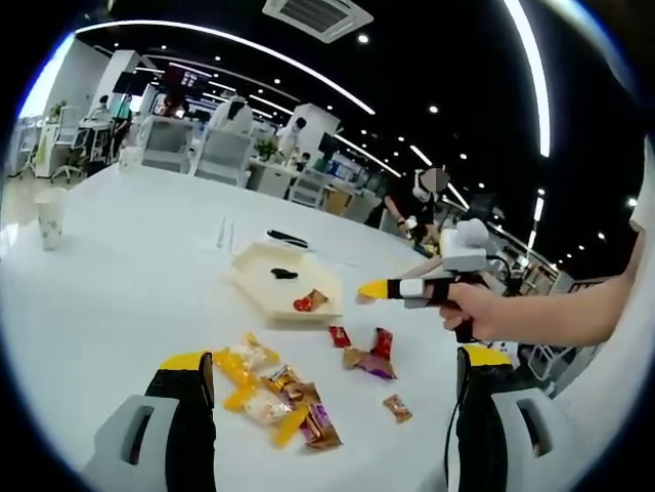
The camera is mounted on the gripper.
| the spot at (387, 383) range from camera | 0.27 m |
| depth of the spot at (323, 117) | 4.84 m |
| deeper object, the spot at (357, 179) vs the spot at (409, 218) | the spot at (357, 179) |
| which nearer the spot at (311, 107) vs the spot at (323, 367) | the spot at (323, 367) |
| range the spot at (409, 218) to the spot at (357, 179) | 4.12 m |
